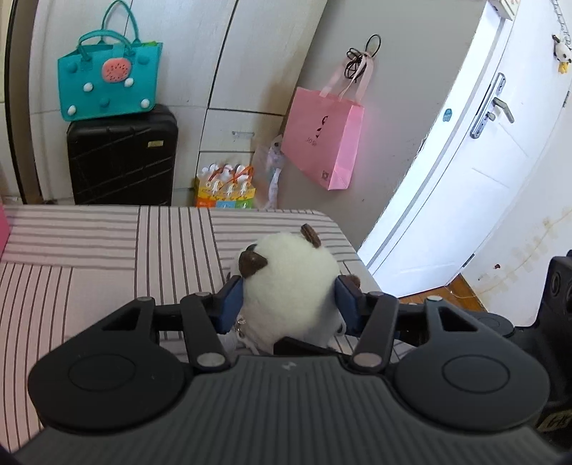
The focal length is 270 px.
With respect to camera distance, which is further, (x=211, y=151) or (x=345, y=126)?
(x=211, y=151)

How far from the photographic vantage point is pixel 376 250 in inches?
30.50

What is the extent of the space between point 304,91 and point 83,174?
2.382 feet

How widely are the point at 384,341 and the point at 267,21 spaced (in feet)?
3.254

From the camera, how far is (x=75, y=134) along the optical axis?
1.661ft

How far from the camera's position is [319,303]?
0.138m

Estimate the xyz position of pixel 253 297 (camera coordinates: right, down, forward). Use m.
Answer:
(-0.018, 0.042, 0.141)

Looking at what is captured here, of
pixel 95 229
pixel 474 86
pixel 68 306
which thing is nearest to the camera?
pixel 68 306

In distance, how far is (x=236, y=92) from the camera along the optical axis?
0.885 metres

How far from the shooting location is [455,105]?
19.28 inches

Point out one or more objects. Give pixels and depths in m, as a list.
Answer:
- pink bag (324, 140): 0.743 m
- plush toy (291, 286): 0.138 m
- hard ribbed black suitcase (122, 157): 0.622 m
- bed cover (89, 250): 0.168 m
- tote (109, 84): 0.507 m

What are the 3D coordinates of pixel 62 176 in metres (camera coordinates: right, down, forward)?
(-0.828, -0.163, 0.711)

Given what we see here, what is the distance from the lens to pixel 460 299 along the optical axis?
1.253 m

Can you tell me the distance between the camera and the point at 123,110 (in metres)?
0.582

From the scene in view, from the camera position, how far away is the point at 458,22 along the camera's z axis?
0.390m

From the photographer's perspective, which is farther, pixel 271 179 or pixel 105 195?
pixel 271 179

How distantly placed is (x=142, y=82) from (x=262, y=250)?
2.215ft

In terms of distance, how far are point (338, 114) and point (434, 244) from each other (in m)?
0.602
